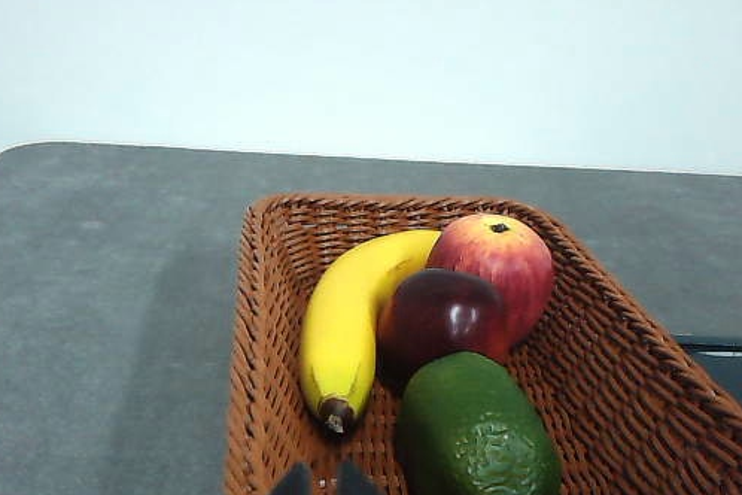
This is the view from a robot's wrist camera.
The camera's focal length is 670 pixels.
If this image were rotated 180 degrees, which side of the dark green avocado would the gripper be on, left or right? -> right
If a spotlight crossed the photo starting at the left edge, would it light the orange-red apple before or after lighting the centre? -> after
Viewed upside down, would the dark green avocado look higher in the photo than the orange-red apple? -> yes
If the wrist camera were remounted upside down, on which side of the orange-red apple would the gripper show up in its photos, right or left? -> right
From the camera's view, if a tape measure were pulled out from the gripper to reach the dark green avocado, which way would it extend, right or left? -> right
